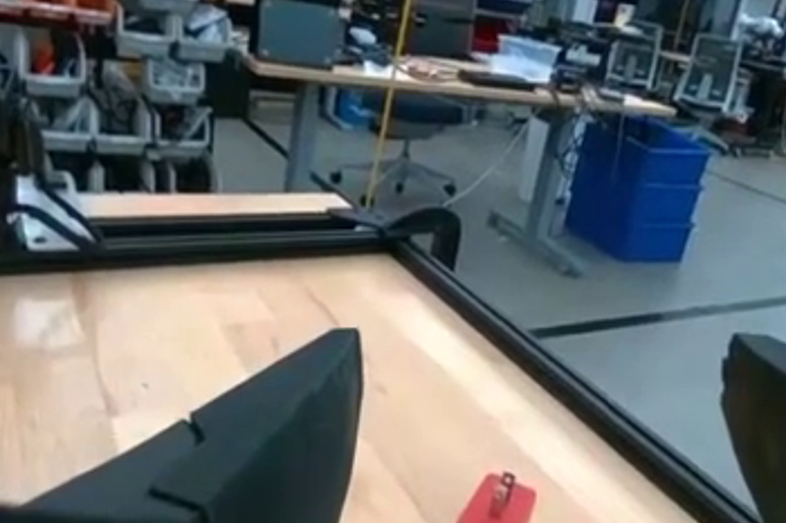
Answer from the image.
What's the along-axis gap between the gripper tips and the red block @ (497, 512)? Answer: 0.178 m
